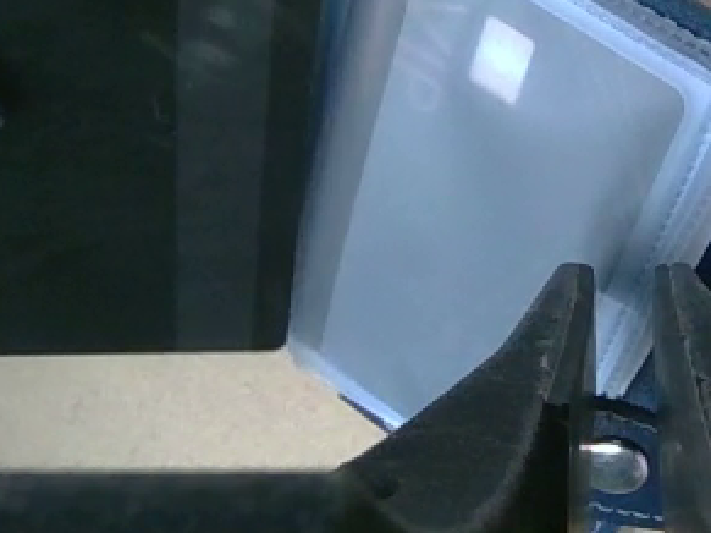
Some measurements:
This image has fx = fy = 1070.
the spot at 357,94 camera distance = 16.8 cm
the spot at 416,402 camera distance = 19.3 cm
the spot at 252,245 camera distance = 18.7 cm
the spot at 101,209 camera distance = 18.0 cm
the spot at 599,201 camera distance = 15.0 cm
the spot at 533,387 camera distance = 9.8 cm
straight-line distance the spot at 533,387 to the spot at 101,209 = 10.1 cm
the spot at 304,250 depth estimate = 19.3 cm
